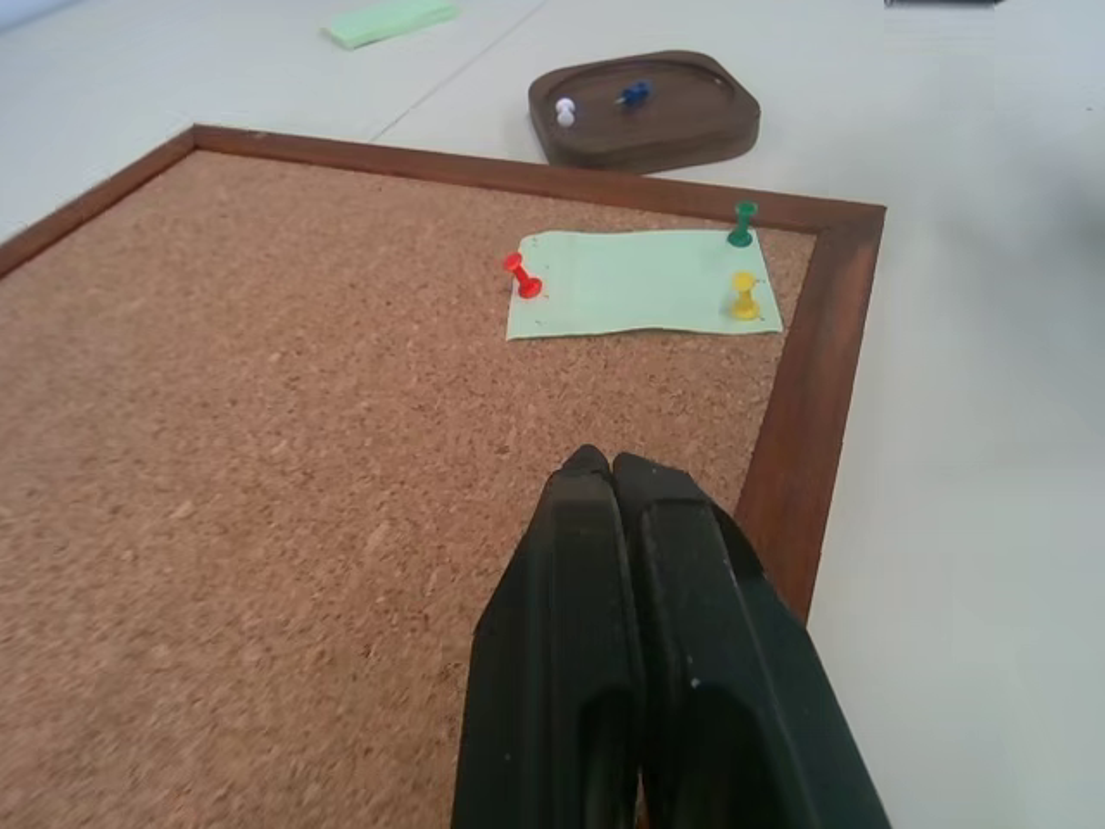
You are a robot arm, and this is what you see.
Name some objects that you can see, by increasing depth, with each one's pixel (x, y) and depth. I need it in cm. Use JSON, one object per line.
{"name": "framed cork board", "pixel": [275, 448], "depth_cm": 16.6}
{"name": "yellow push pin", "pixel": [745, 308], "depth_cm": 18.3}
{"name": "red push pin", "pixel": [529, 287], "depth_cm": 19.8}
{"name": "light green paper", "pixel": [594, 284], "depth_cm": 20.0}
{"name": "green push pin", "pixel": [739, 237], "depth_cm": 20.7}
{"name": "brown wooden tray", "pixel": [696, 113], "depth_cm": 27.6}
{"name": "blue push pin", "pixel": [634, 95], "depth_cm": 28.7}

